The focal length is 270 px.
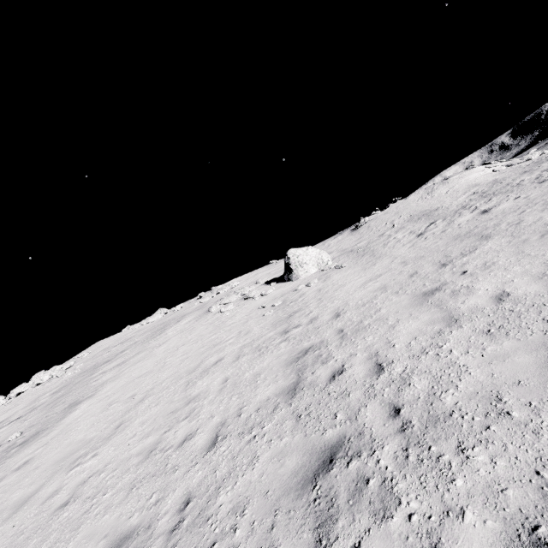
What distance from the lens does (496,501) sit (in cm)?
281

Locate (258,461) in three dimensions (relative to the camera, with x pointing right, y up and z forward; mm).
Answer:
(-296, -3497, 5121)

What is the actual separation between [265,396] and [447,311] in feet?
16.8

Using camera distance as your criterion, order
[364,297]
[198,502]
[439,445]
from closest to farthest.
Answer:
[439,445], [198,502], [364,297]

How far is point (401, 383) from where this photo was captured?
5215mm

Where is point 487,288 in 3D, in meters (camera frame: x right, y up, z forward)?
(5.35, -0.38, 6.86)

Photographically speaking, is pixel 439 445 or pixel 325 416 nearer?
pixel 439 445

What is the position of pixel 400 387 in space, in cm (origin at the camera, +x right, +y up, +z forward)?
(236, -212, 512)

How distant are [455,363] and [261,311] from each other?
11.1 m

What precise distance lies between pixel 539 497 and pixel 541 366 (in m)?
2.10

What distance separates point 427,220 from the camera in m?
19.2

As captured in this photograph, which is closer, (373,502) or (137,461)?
(373,502)

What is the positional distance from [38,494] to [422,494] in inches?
404

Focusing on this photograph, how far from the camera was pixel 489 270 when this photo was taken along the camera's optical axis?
7734mm

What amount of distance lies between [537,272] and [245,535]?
7950 millimetres

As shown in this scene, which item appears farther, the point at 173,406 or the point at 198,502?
the point at 173,406

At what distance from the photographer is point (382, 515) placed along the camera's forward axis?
3.23 m

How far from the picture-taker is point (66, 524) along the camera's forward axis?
238 inches

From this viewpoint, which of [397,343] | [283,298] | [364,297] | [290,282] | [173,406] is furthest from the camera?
[290,282]

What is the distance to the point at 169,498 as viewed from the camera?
532cm

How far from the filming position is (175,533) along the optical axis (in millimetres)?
4508

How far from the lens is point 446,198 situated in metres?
24.2

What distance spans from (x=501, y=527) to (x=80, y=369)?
80.9ft
